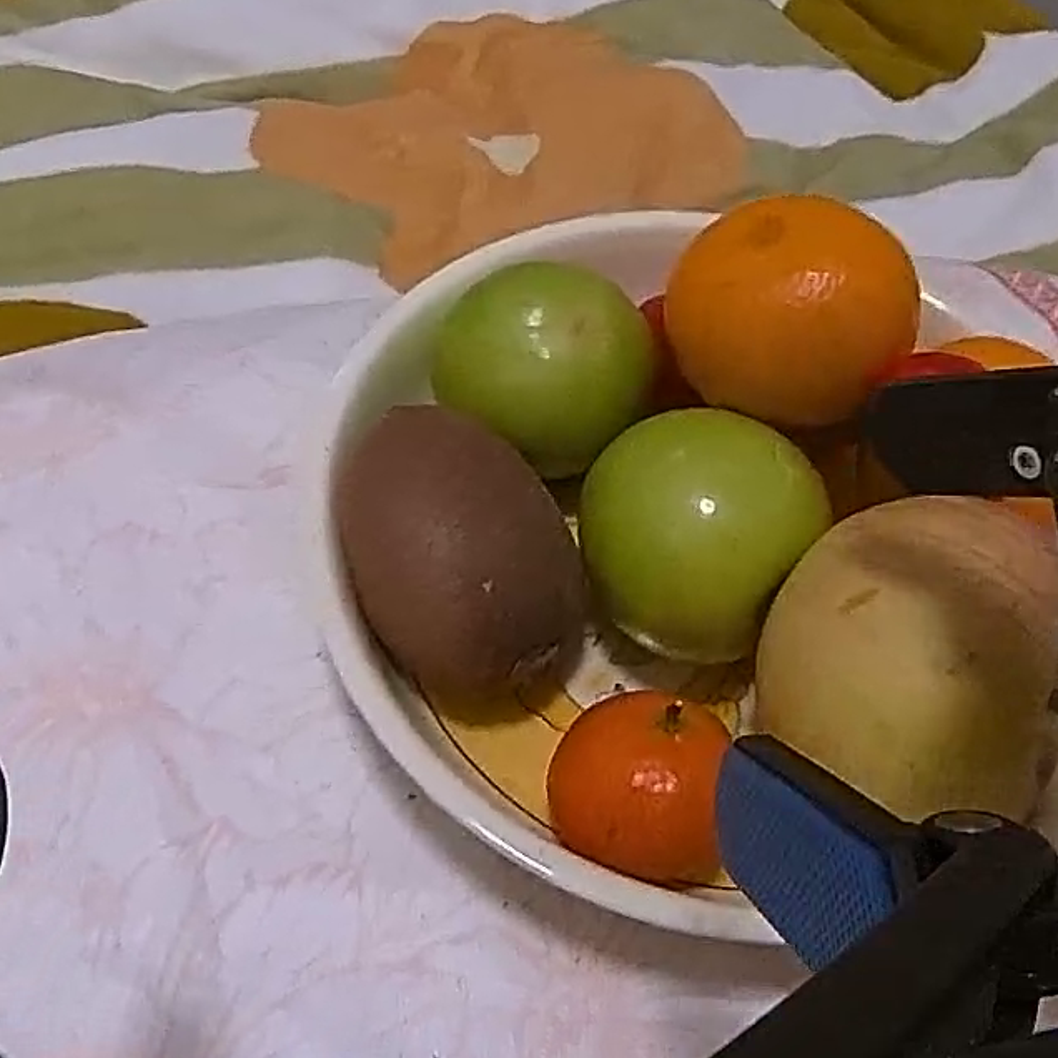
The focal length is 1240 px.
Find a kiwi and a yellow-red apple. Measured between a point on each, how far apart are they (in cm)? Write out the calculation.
Kiwi: at (459, 549), depth: about 24.9 cm
Yellow-red apple: at (922, 652), depth: about 19.4 cm
Gap across the image: about 7.7 cm
Depth gap = 24.9 - 19.4 = 5.5 cm
Straight-line distance = sqrt(gap across the image^2 + depth gap^2) = sqrt(7.7^2 + 5.5^2) = 9.5 cm
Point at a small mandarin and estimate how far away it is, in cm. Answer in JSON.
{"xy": [639, 787], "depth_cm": 22.1}
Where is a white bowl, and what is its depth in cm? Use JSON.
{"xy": [383, 336], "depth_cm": 29.5}
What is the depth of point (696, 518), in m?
0.241
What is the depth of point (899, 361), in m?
0.249
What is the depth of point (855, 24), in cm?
77.3
